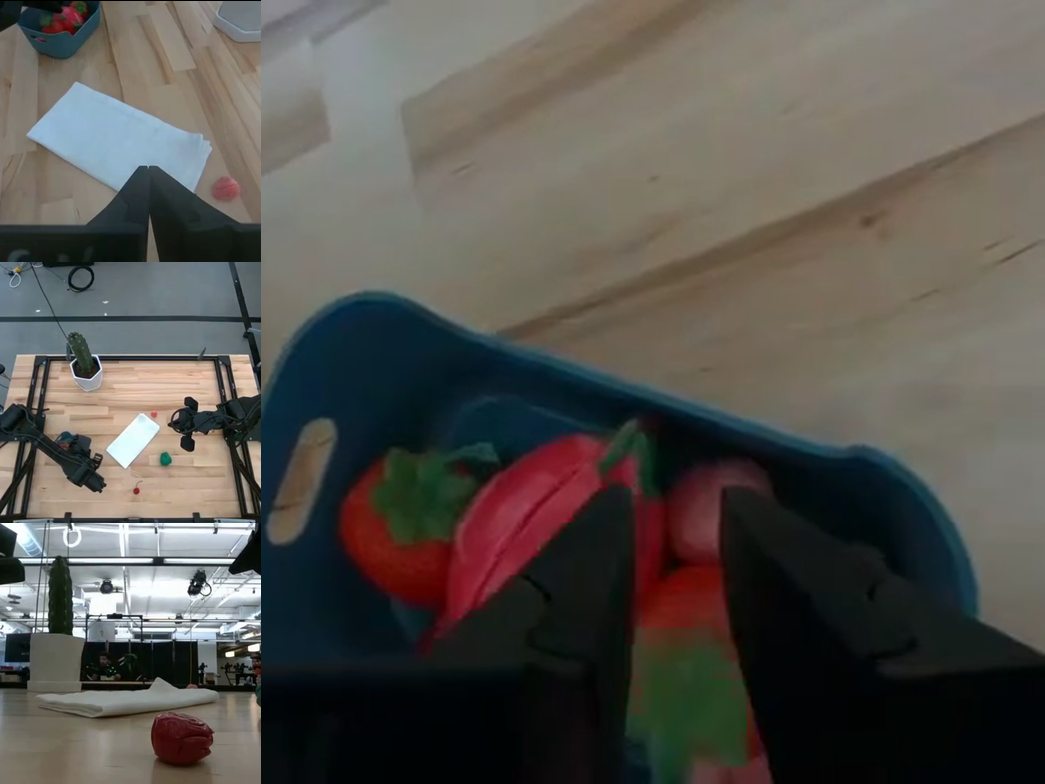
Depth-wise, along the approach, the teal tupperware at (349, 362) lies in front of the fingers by 75 millimetres.
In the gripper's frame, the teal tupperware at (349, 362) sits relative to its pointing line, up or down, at 3 millimetres up.
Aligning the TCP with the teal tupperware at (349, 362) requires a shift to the left.
